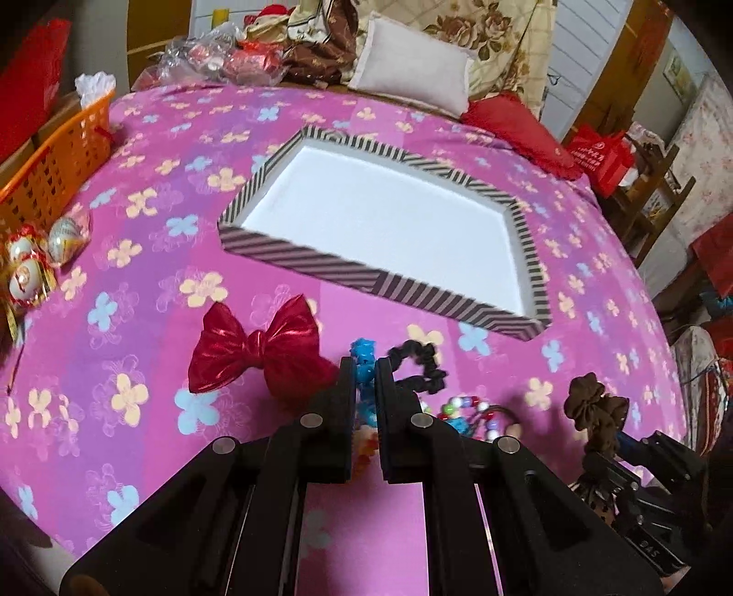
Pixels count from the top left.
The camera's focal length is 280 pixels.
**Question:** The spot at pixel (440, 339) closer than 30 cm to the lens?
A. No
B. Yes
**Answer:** B

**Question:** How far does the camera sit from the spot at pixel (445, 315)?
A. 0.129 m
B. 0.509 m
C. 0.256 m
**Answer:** C

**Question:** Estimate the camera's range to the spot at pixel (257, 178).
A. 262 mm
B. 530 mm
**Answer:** A

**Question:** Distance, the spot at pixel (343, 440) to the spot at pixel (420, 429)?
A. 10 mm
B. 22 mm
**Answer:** B

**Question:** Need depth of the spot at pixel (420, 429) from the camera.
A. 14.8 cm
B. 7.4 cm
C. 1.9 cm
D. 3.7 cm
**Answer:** B

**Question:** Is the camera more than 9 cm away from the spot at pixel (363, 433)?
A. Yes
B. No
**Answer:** A

